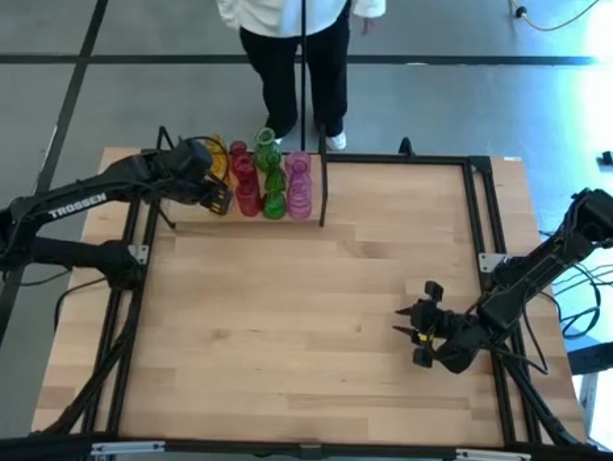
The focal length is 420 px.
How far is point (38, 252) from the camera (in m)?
0.745
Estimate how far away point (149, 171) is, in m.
0.753
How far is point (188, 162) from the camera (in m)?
0.780
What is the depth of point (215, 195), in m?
0.882
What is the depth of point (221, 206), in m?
0.877
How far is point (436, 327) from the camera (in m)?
0.852
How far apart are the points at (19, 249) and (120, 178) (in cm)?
19.6
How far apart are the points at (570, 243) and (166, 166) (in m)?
0.714
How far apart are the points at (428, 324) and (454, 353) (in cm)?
8.4
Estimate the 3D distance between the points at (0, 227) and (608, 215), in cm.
101.7
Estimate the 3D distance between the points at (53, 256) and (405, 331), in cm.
73.1
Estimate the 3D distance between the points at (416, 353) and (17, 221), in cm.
76.8
